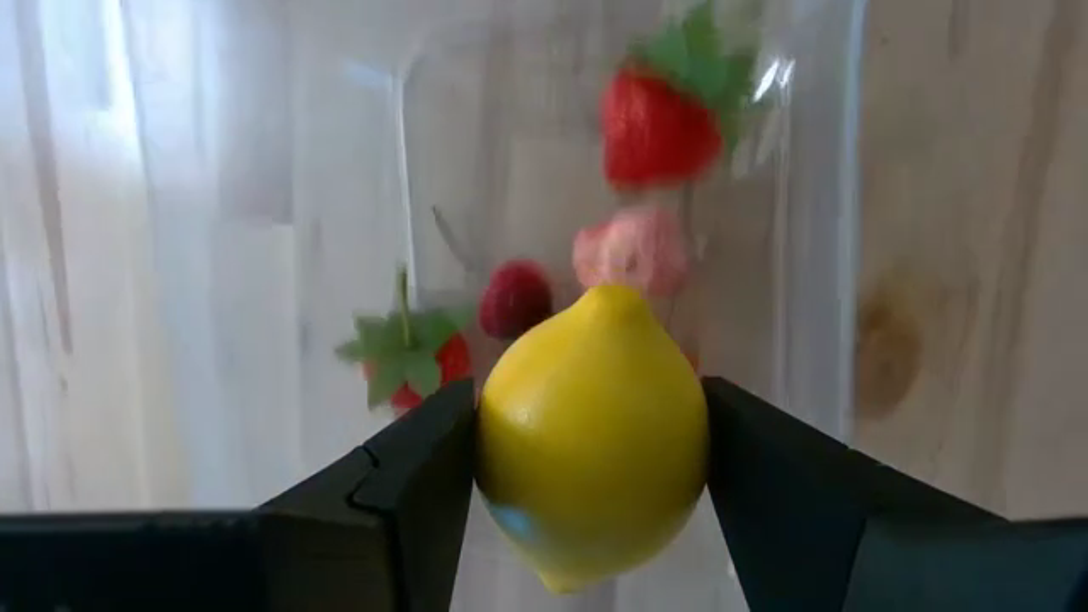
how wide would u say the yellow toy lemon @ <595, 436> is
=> I'd estimate 42 mm.
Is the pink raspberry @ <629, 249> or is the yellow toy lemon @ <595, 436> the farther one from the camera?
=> The pink raspberry lies farther out.
